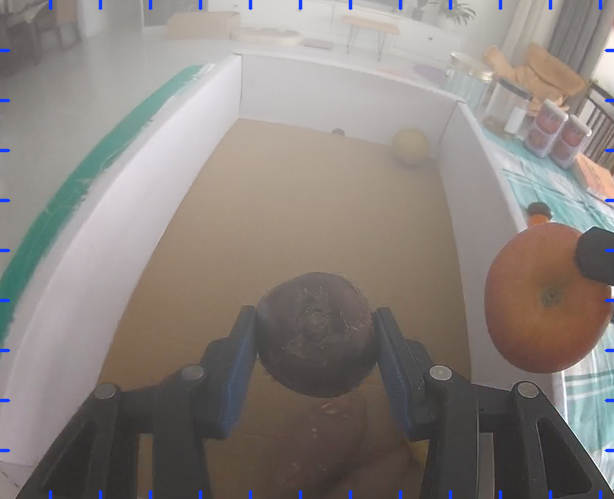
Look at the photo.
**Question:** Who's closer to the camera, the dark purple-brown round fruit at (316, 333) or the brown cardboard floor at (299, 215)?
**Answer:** the dark purple-brown round fruit

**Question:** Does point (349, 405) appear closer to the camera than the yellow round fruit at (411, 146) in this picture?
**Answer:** yes

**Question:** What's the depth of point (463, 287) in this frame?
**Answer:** 26.5 centimeters

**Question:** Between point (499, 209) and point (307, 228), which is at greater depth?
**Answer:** point (307, 228)

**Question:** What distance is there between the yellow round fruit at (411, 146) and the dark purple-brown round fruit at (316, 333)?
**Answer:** 31.4 centimeters

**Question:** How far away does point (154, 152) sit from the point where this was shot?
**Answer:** 20.6 centimeters

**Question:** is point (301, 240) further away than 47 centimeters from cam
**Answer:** no

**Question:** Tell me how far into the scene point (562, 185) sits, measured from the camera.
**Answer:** 44.9 centimeters

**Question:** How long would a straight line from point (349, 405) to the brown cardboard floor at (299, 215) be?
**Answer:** 18.3 centimeters

